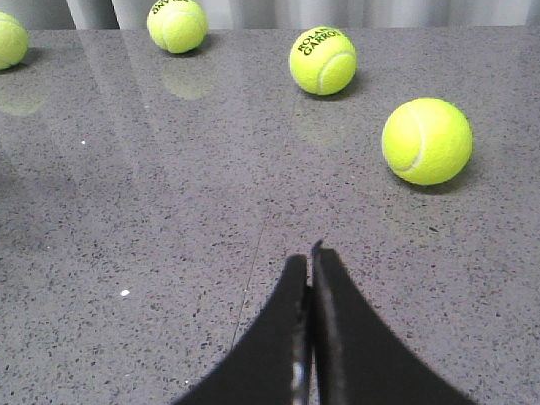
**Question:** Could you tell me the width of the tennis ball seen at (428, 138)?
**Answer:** 2.5 inches.

